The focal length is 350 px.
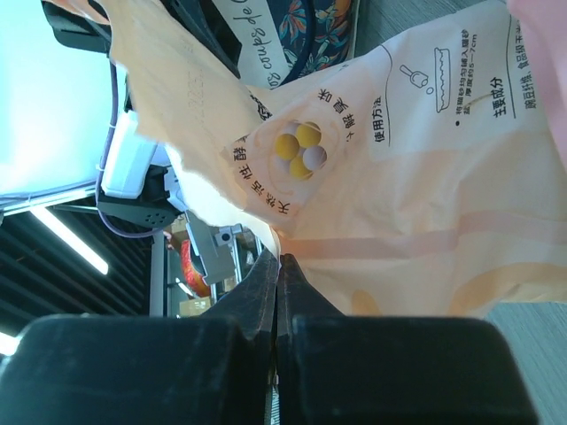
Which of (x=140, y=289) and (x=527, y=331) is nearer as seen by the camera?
(x=527, y=331)

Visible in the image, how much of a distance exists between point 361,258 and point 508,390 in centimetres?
11.9

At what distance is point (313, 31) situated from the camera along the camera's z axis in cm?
39.4

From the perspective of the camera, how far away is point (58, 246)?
2990 millimetres

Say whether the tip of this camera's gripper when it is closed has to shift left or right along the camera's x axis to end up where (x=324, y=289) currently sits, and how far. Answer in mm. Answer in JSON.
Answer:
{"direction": "right", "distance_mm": 19}

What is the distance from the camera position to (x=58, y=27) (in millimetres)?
314

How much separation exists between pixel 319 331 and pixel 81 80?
80.3 cm

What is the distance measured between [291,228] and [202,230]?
0.796 metres

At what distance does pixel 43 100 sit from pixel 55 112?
37mm

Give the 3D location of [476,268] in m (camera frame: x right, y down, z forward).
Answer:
(0.090, 0.026, 0.161)

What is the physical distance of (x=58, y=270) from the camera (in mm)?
2880

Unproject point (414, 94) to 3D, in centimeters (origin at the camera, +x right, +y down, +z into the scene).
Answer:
(5.9, -5.4, 15.7)

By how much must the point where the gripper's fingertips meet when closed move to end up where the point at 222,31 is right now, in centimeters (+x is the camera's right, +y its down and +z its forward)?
(-4.7, -16.4, 12.8)

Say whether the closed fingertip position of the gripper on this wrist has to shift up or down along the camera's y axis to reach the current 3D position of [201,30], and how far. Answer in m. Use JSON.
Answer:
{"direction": "up", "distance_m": 0.142}

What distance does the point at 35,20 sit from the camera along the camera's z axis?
0.555 metres

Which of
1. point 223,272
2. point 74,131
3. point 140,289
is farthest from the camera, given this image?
point 140,289

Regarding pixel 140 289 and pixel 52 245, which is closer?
pixel 52 245

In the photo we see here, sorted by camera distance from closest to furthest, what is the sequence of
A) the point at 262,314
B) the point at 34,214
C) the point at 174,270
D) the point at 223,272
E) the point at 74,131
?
the point at 262,314, the point at 74,131, the point at 223,272, the point at 34,214, the point at 174,270

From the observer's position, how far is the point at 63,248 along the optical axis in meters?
3.039

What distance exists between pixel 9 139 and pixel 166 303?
3.828 m

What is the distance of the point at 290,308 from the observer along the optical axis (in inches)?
3.23

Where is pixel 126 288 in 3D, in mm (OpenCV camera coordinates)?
(-1761, 844, 3831)

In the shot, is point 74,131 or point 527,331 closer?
point 527,331

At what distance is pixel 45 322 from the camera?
34 mm

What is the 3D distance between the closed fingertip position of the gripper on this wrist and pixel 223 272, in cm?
82.1

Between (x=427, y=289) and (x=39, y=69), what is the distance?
758 mm

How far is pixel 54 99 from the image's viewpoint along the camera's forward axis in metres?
0.691
